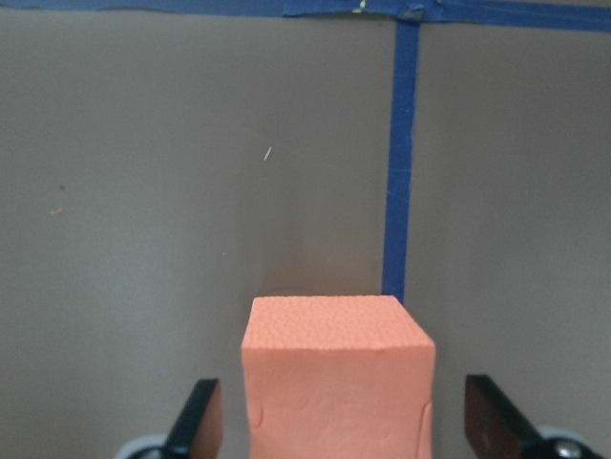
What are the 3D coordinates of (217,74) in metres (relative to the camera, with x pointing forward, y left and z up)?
(0.191, 0.039, 0.067)

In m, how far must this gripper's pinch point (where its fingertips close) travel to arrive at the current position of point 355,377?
0.02

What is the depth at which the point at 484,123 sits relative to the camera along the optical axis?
0.20 metres

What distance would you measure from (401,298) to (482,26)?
0.12 meters

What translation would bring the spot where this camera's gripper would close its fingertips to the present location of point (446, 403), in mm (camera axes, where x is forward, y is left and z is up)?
(50, -54, -25)

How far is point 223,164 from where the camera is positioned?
195 mm

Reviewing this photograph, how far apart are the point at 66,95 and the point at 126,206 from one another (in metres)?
0.05

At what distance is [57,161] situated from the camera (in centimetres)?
19.2

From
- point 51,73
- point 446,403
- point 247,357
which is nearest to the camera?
point 247,357

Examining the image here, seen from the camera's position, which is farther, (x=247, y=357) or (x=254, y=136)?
(x=254, y=136)

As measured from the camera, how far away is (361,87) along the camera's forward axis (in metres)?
0.19

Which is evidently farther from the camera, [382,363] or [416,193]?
[416,193]

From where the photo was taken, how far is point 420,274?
0.664 ft

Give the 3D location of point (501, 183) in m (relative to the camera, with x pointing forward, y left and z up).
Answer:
(0.199, -0.087, 0.021)

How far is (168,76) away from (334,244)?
102mm

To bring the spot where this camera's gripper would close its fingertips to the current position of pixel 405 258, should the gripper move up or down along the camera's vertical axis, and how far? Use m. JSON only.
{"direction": "up", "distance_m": 0.044}

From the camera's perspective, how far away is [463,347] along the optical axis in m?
0.21

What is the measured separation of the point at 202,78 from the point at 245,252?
7.7cm

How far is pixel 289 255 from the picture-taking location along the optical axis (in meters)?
0.20

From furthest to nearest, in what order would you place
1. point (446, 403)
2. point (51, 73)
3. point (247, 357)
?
point (446, 403)
point (51, 73)
point (247, 357)

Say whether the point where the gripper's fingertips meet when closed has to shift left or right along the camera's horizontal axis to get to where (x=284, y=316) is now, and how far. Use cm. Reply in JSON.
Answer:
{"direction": "left", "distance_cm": 2.0}

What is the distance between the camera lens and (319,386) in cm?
14.1

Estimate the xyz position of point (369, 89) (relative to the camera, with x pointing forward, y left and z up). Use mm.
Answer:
(193, -27, 61)

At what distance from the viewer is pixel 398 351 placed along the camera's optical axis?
143mm

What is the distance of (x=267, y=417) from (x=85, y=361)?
0.351 ft

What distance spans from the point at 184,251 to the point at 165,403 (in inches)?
2.82

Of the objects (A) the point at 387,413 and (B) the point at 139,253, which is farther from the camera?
(B) the point at 139,253
